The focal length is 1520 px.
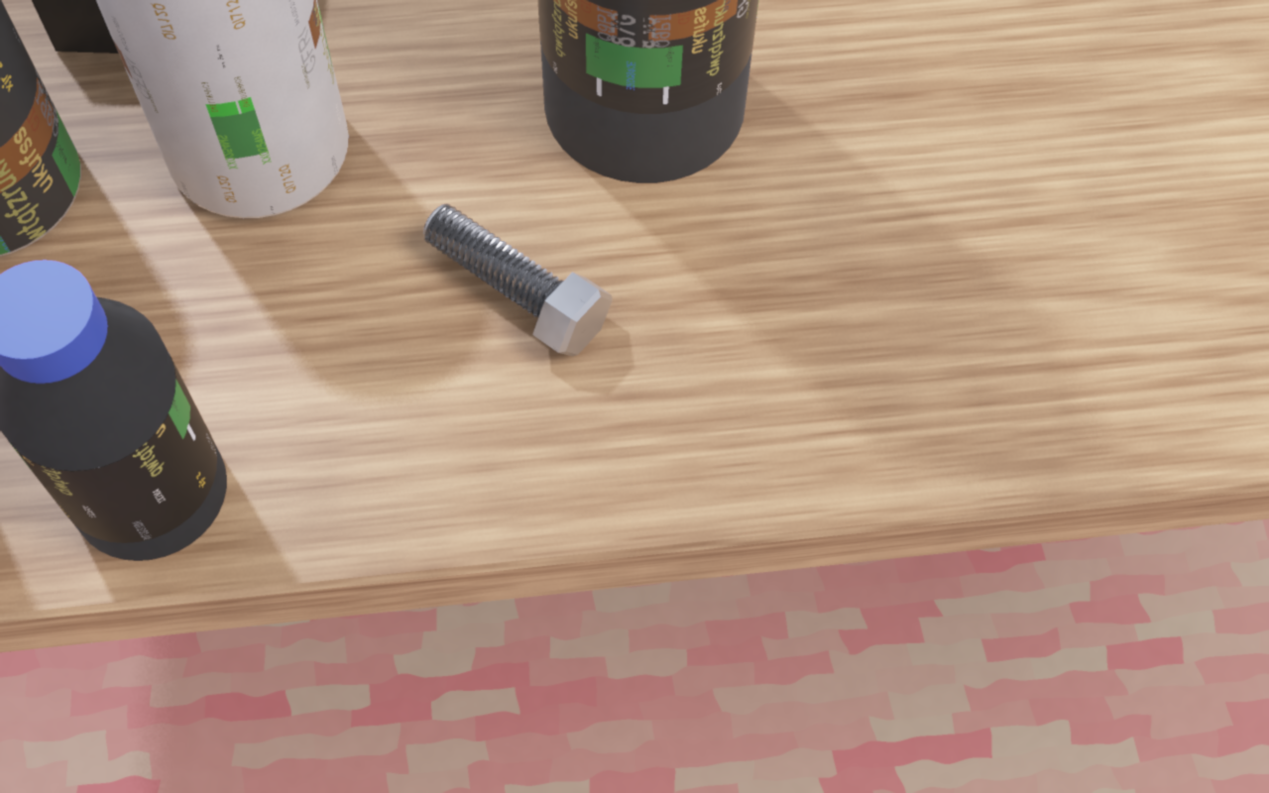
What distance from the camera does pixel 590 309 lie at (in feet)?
1.65

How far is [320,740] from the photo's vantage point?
4.116 ft

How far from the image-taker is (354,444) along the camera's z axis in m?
0.50

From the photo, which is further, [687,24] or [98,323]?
[687,24]

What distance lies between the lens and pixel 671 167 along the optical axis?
1.795ft

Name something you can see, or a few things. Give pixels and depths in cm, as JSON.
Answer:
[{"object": "bolt", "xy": [522, 281], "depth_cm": 51.1}]

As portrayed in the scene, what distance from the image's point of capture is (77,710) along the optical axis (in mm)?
1264

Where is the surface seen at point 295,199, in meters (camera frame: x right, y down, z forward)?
(-0.120, -0.070, 0.538)

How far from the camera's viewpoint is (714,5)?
1.575 feet

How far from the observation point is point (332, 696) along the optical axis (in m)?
1.27

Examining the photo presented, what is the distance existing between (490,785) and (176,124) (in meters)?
0.85

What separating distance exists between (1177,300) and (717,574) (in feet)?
0.62

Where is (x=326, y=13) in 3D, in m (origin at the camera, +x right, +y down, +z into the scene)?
(-0.120, -0.149, 0.590)

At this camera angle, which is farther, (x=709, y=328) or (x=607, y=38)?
(x=709, y=328)

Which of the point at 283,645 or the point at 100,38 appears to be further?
the point at 283,645

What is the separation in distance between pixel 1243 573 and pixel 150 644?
0.95 metres

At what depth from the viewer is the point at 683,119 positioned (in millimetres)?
525

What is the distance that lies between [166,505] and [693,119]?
0.22m
